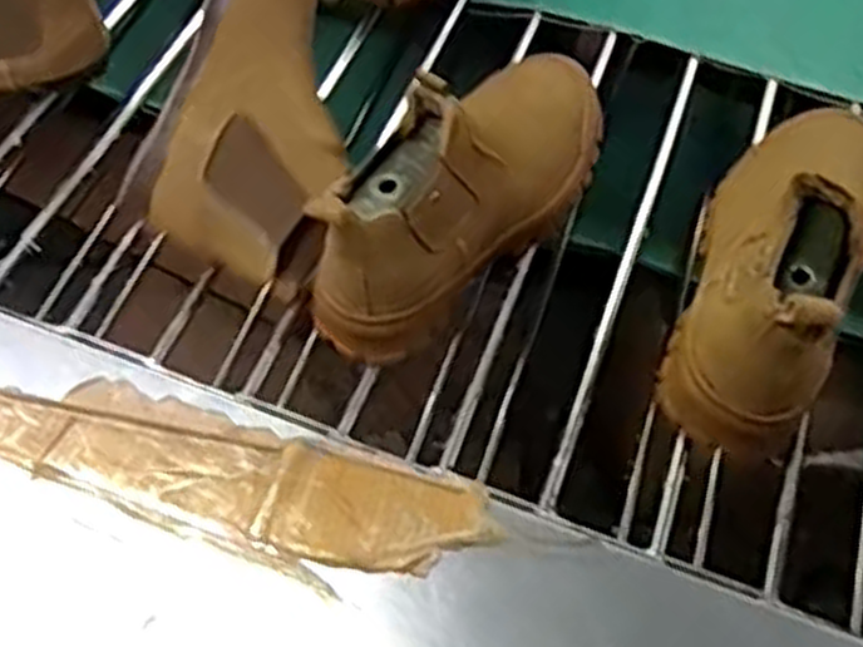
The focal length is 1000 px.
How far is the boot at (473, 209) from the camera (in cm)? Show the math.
Endpoints: (554, 54), (353, 359)
Actual span ≈ 25.0 cm
Span in the image = sqrt((554 - 353)^2 + (359 - 54)^2) = 365 px
Depth = focal length * actual span / span in the image = 1000 * 25.0 / 365 = 68.5 cm
